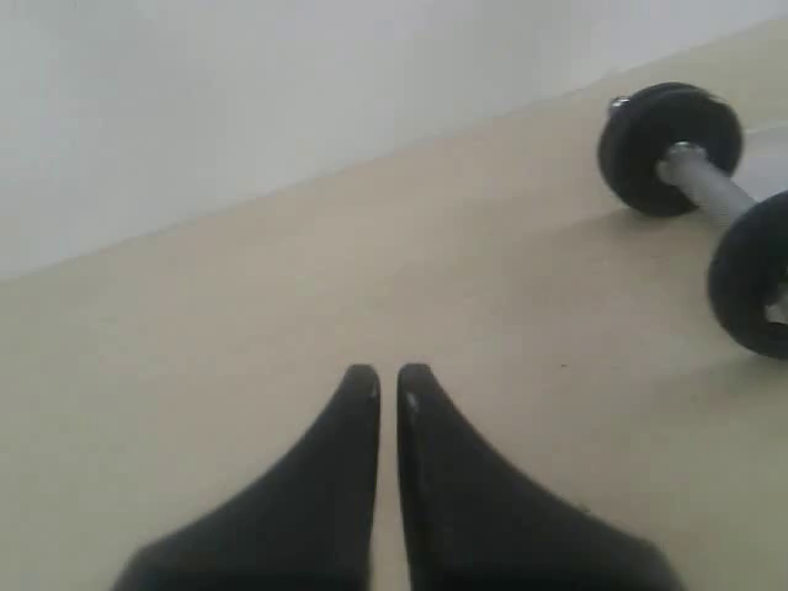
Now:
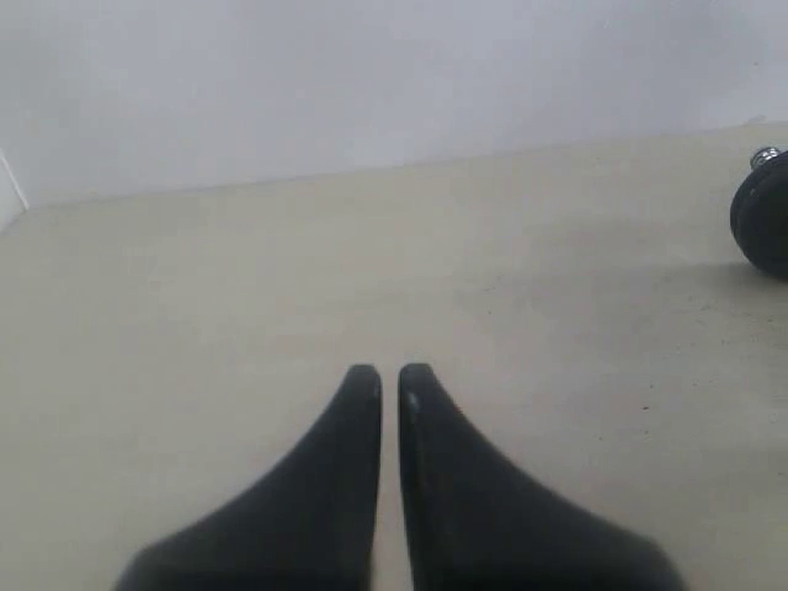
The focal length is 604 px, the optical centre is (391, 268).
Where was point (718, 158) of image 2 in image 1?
[583, 115]
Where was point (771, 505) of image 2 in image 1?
[692, 433]
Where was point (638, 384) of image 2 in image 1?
[551, 349]
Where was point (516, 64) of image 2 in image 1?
[376, 67]
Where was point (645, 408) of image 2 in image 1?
[562, 370]
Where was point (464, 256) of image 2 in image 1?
[368, 265]
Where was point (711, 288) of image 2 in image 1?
[599, 240]
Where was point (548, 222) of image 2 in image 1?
[441, 212]
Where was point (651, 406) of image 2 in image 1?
[567, 367]
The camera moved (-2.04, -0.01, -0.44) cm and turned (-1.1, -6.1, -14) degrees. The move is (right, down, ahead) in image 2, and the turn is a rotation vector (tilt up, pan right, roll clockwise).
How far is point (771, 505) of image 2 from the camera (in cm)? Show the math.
In image 1: (692, 433)
Lens distortion: small
Without the rotation = (692, 433) rotated by (1.1, 6.1, 14) degrees = (723, 509)
Shift in x = 723 − 771 = -48 px
Pixels from centre = 723 − 391 = 332 px
Depth = (focal length × move right − pixels from centre × move ahead) / shift = (604 × (-2.04) − 332 × (-0.44)) / (-48) = (-1232.16 − (-146.08)) / (-48) = -1086.08 / (-48) = 22.6 cm
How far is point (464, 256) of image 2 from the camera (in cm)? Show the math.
In image 1: (368, 265)
Lens distortion: small
Without the rotation = (368, 265) rotated by (1.1, 6.1, 14) degrees = (435, 256)
Shift in x = 435 − 464 = -29 px
Pixels from centre = 435 − 391 = 44 px
Depth = (focal length × move right − pixels from centre × move ahead) / shift = (604 × (-2.04) − 44 × (-0.44)) / (-29) = (-1232.16 − (-19.36)) / (-29) = -1212.8 / (-29) = 41.8 cm
